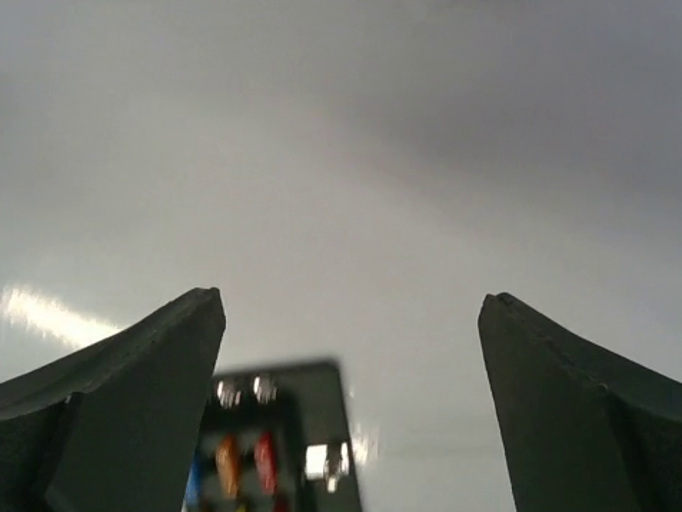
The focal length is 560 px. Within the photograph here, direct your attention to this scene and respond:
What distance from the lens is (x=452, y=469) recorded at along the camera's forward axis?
0.243 meters

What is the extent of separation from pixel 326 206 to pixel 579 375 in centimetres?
14.2

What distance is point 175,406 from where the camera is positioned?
11.6 cm

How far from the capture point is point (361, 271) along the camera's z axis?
224mm

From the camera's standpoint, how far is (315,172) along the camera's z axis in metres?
0.215

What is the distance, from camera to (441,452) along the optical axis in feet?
0.790

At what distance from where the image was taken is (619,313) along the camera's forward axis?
0.222m

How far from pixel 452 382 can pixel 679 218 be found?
11.1 cm

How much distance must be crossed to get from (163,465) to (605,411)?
8.0 centimetres

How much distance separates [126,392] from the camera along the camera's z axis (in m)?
0.092

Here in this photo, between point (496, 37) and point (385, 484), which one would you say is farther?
point (385, 484)

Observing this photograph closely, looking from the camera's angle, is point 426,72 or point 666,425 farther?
point 426,72

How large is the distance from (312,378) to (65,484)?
162mm

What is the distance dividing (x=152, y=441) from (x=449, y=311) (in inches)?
5.71

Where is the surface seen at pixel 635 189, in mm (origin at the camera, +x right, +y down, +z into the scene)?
(113, -26, 210)

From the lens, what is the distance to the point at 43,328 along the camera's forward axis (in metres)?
0.237

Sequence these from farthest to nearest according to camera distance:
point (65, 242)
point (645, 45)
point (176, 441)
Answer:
point (65, 242)
point (645, 45)
point (176, 441)

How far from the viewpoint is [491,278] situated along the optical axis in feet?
0.727

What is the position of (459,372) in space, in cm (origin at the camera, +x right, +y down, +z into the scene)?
(4.9, 4.8, 23.2)

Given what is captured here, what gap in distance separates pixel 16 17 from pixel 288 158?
11.3 cm

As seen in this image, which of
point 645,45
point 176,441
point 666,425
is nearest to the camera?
point 666,425

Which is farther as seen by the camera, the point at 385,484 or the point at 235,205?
the point at 385,484

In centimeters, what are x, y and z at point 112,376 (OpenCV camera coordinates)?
(-3.5, 1.8, 8.8)
